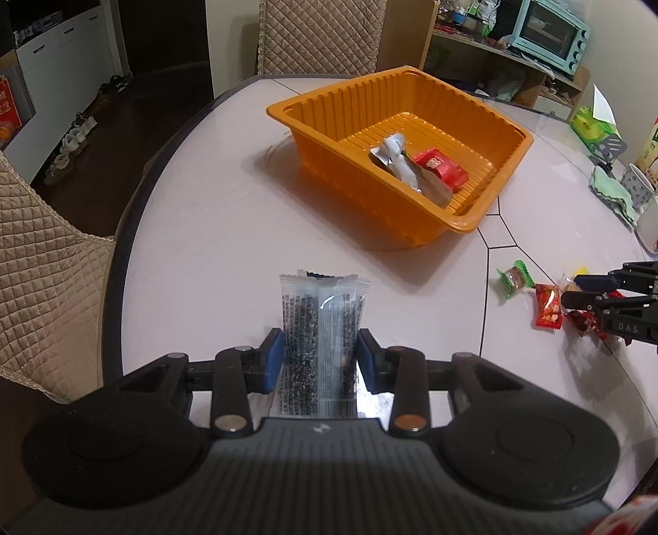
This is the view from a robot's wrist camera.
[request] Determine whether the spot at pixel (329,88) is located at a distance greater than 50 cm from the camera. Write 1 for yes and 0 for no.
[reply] 0
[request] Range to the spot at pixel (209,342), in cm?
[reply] Roughly 20.5 cm from the viewpoint.
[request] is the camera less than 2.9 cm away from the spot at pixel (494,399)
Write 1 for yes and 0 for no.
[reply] 0
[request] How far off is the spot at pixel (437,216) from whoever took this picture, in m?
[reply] I'd estimate 0.196 m.
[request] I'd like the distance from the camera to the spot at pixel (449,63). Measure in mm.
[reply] Depth: 1144 mm.
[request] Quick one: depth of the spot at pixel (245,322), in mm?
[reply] 217 mm or so.
